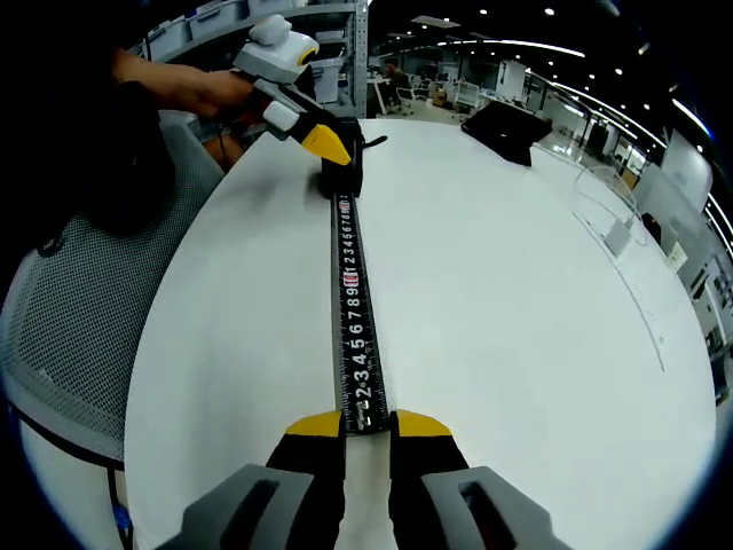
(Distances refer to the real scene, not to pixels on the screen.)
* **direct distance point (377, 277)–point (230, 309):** 11.9 centimetres
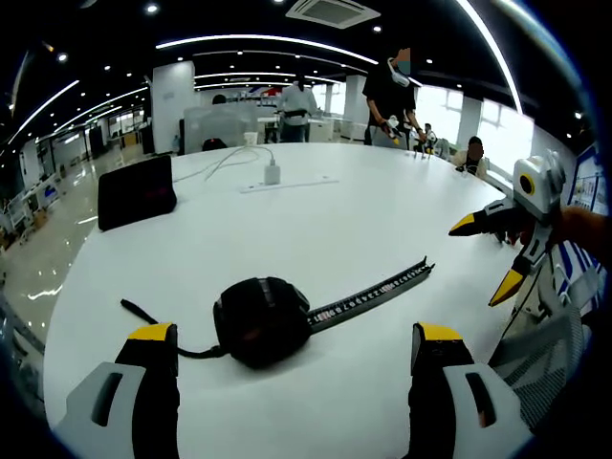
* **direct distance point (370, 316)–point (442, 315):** 12.0 centimetres
